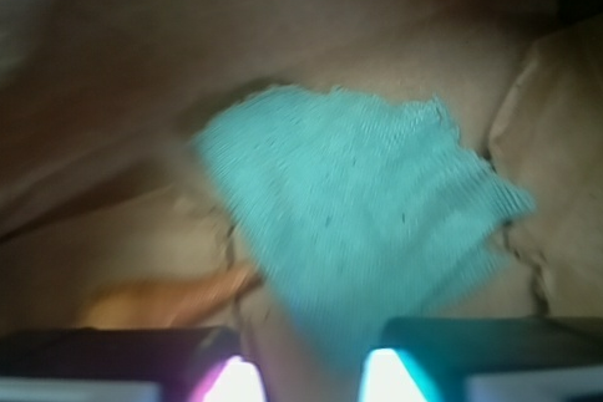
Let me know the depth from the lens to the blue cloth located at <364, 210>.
14.4 cm
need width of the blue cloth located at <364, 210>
8.6 cm
